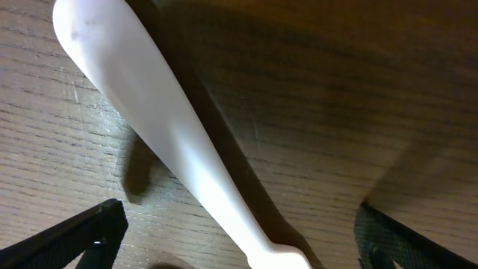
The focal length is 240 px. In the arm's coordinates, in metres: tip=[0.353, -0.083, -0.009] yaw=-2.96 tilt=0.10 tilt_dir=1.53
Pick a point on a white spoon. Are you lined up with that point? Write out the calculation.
White spoon: pixel (105, 39)
Spot straight below the gripper: (236, 222)
Error right in the image: about -0.034 m
Error up in the image: about 0.067 m
Image right, in the arm's axes = (cos(yaw), sin(yaw)) = (cos(-2.96), sin(-2.96)) = (-0.984, -0.181)
Image up, in the arm's axes = (-sin(yaw), cos(yaw)) = (0.181, -0.984)
Move = error right * image right + error up * image up = -0.034 * (-0.984, -0.181) + 0.067 * (0.181, -0.984) = (0.046, -0.060) m
New position = tip + move = (0.353, -0.083) + (0.046, -0.060) = (0.399, -0.143) m
Length of the move = sqrt(0.046^2 + (-0.060)^2) = 0.076 m
Lined up (within 0.02 m)? 0.076 >= 0.02, so no
